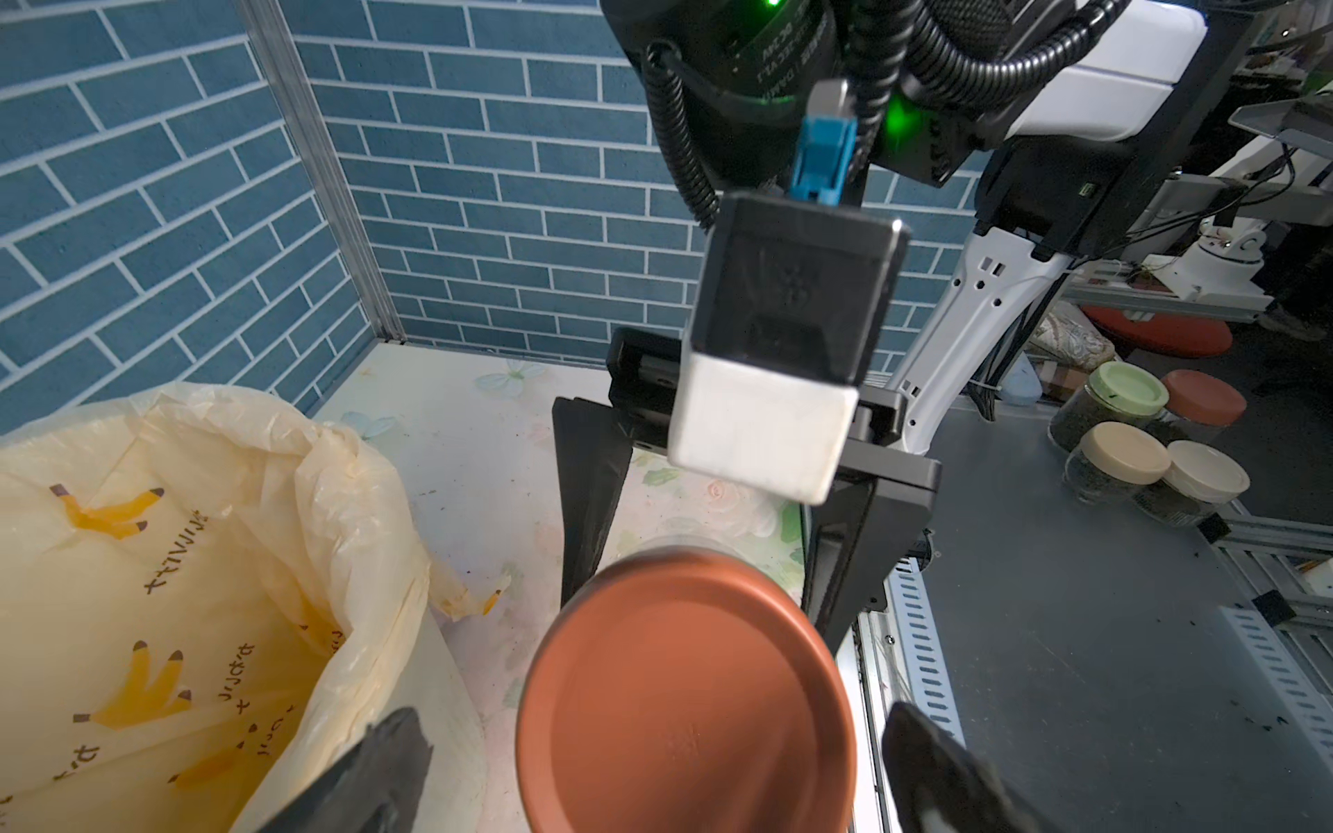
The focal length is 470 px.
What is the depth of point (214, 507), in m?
0.296
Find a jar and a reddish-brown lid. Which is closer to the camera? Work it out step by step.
Jar: pixel (1118, 461), depth: about 58.8 cm
Reddish-brown lid: pixel (687, 716), depth: about 10.1 cm
Compare the depths: 10.1 < 58.8
Answer: reddish-brown lid
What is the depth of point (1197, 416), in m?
0.635
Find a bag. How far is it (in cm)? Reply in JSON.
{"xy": [215, 568], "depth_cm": 32.9}
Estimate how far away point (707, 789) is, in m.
0.100
